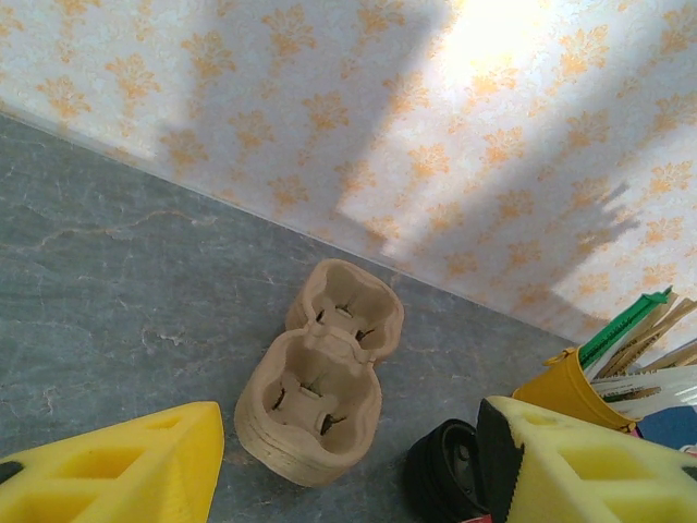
The distance between the camera and the cardboard cup carrier near (321, 386) comes out to 15 inches.
The nearer to the camera, of the point at (402, 344) and the point at (144, 379), is the point at (144, 379).
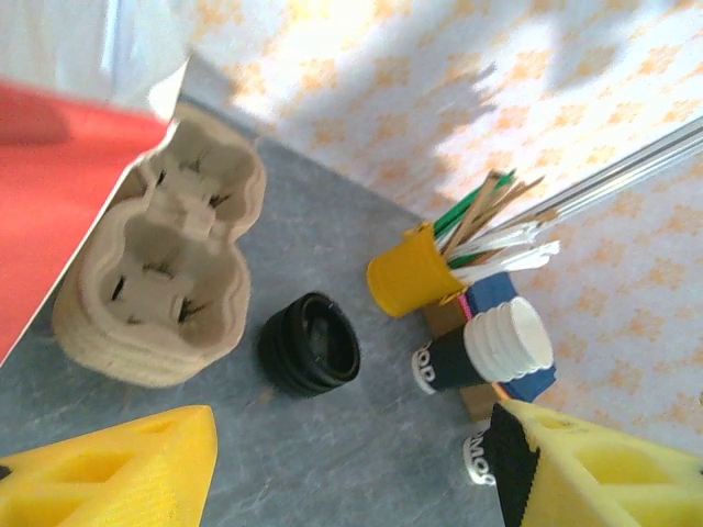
The distance between the camera and the carrier near (164, 275) comes out to 12 inches.
The nearer to the camera, of the point at (539, 373) and the point at (25, 260), is the point at (25, 260).
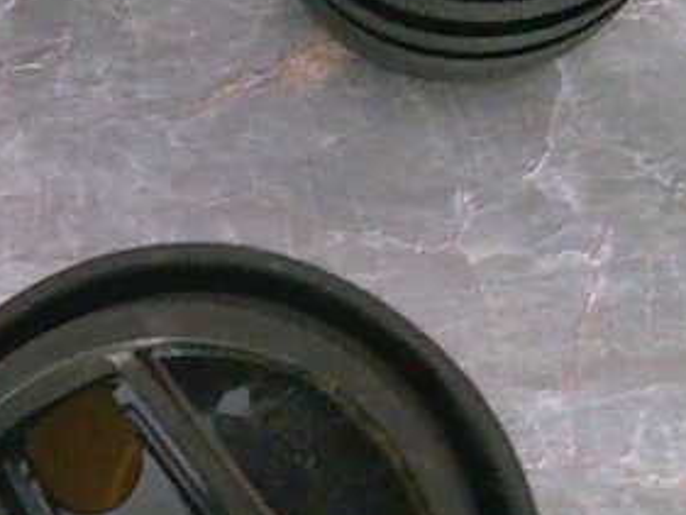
The distance between the camera and the point at (325, 335) comes out to 5 inches.
The nearer to the camera, of the point at (6, 189) and the point at (289, 421), is the point at (289, 421).
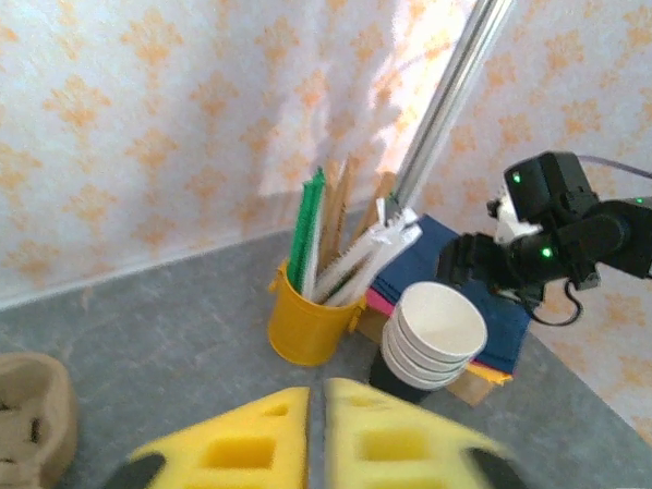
The distance between the camera and the point at (77, 293) comes out to 20 inches.
The nearer to the camera, of the point at (519, 392) and the brown cup carrier near (17, 418), is the brown cup carrier near (17, 418).
